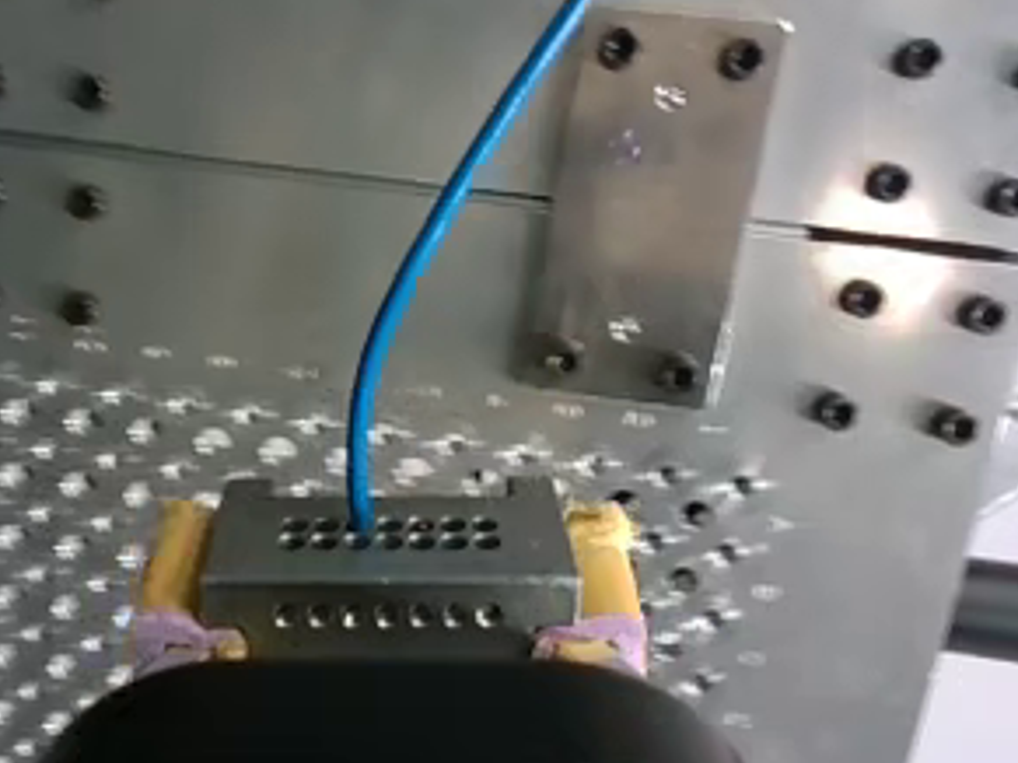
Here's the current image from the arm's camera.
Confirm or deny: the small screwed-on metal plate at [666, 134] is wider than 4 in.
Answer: No.
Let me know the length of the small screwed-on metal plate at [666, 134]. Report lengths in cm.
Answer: 9.8
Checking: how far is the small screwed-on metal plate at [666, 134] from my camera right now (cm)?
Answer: 27.0
